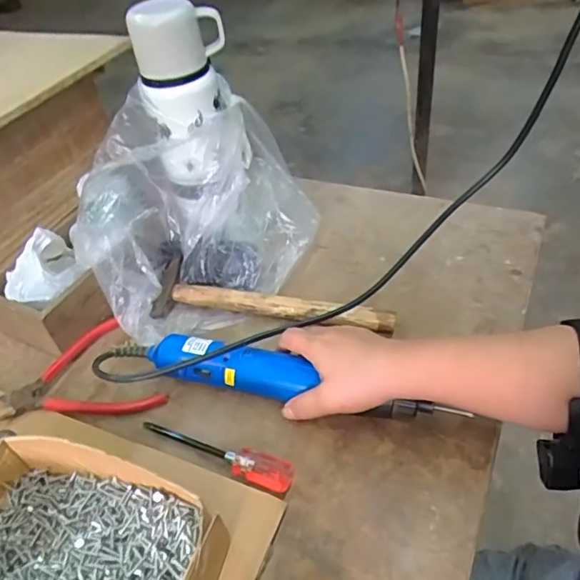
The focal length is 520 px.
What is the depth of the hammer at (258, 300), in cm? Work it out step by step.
Edges: (154, 300), (395, 317)
Physical size parallel to the image plane ≈ 23.9 cm
Apparent size = √((395 - 154)² + (317 - 300)²) = 242 px
Depth = focal length · physical size / apparent size = 520 · 23.9 / 242 = 51.4 cm
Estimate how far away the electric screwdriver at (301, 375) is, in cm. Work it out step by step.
Edges: (151, 346), (469, 416)
Physical size parallel to the image plane ≈ 27.5 cm
Apparent size = √((469 - 151)² + (416 - 346)²) = 326 px
Depth = focal length · physical size / apparent size = 520 · 27.5 / 326 = 43.9 cm
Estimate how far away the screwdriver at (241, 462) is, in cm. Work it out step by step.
Edges: (143, 422), (292, 482)
Physical size parallel to the image plane ≈ 12.7 cm
Apparent size = √((292 - 143)² + (482 - 422)²) = 161 px
Depth = focal length · physical size / apparent size = 520 · 12.7 / 161 = 41.0 cm
